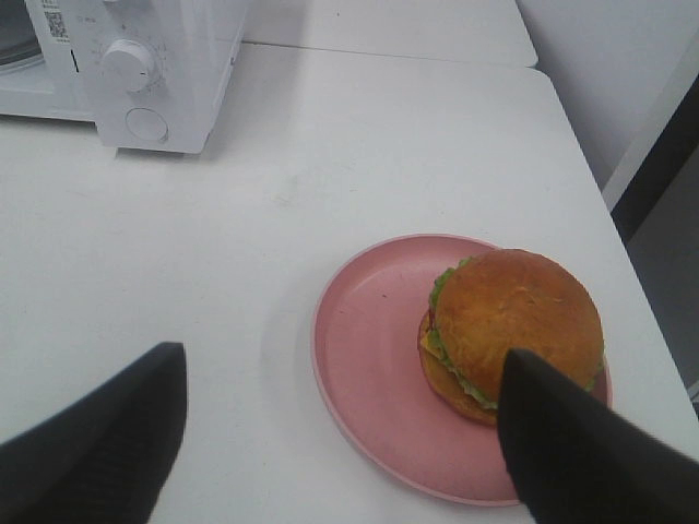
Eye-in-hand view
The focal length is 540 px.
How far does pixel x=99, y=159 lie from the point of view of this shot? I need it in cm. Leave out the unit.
52.2

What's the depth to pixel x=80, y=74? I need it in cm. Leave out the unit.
45.7

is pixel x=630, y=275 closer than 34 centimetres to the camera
no

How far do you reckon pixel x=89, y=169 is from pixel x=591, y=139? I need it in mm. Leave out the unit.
568

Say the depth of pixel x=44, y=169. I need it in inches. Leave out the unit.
20.0

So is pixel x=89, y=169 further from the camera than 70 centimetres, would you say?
no

